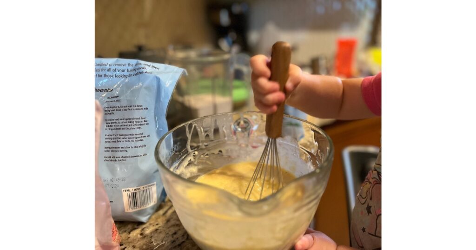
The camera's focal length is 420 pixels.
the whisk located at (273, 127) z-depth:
48.5 centimeters
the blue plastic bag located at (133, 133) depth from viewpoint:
55.0 centimeters
